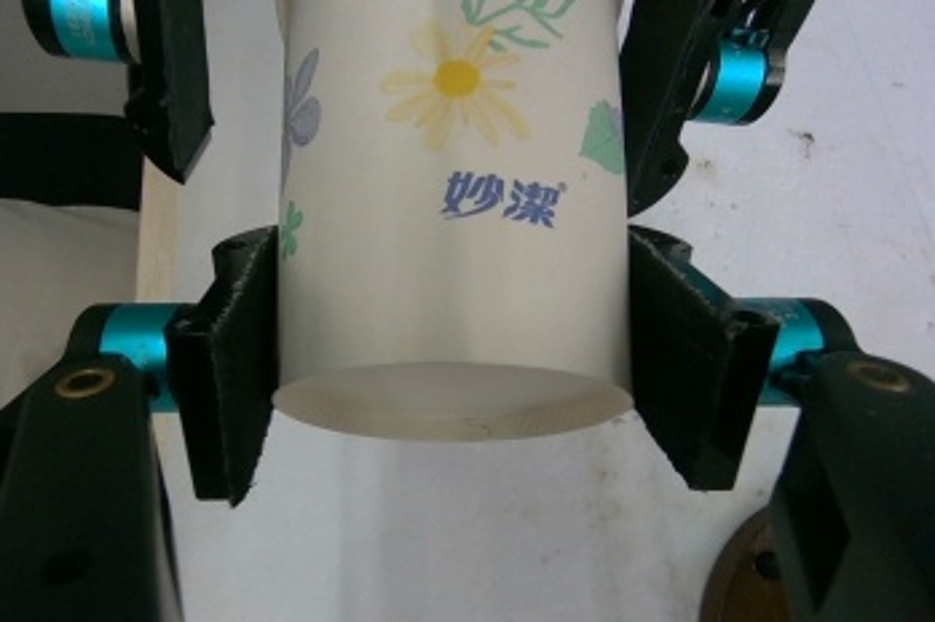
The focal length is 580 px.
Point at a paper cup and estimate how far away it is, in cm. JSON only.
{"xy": [456, 207], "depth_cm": 6.9}
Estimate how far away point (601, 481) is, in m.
0.196
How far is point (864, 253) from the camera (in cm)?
22.9
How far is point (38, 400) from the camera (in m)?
0.065
